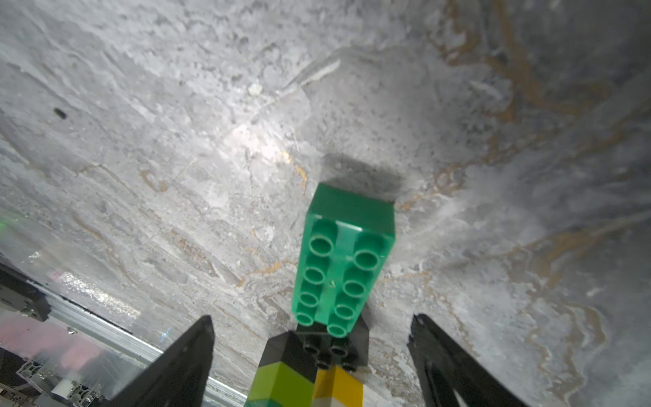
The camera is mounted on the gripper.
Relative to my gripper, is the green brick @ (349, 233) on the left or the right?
I'm going with right.
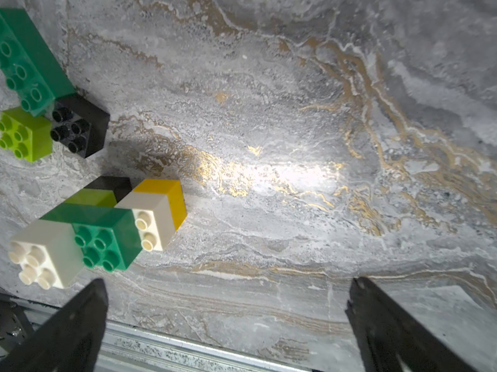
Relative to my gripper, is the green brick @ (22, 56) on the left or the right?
I'm going with left.
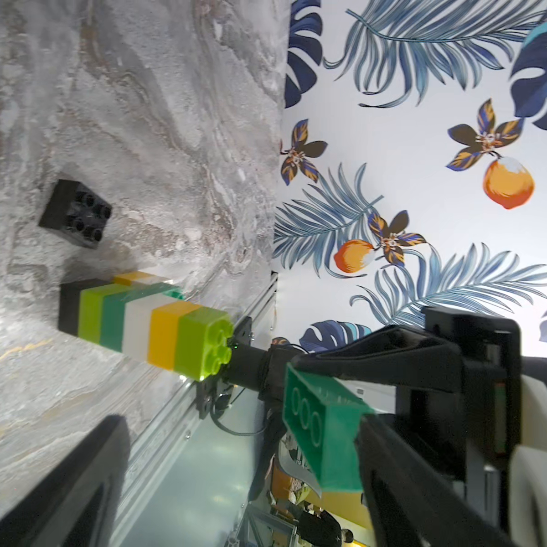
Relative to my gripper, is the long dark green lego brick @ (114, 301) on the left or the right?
I'm going with left.
